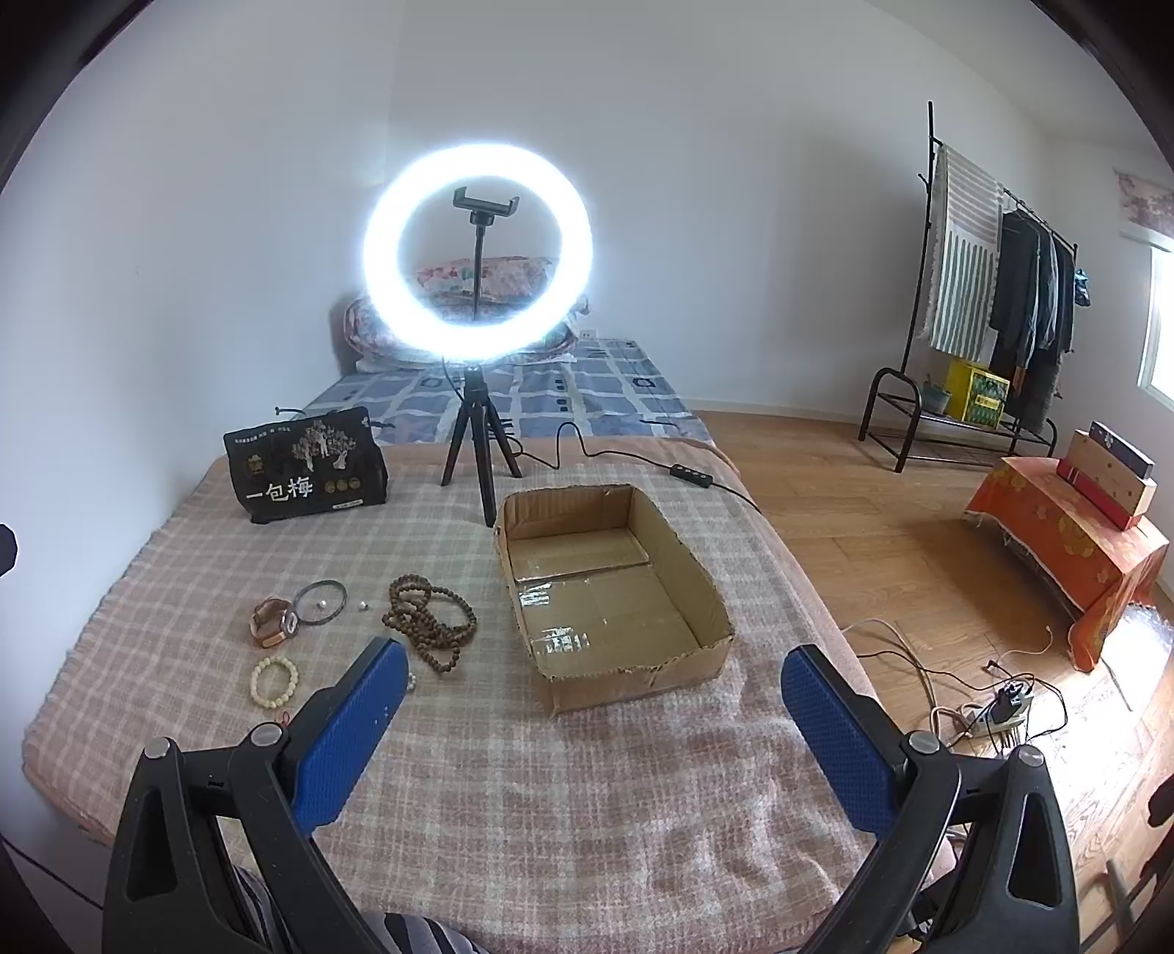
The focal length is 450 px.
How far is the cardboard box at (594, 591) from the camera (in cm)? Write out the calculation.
Physical size: about 18.9 cm
Opposite edges: (514, 612), (701, 564)
Size in the image = sqrt((701 - 514)^2 + (612 - 564)^2) = 193 px
Depth = focal length * physical size / size in the image = 450 * 18.9 / 193 = 44.1 cm
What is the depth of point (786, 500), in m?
1.32
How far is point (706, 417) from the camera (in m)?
1.87
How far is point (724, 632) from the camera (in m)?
0.36
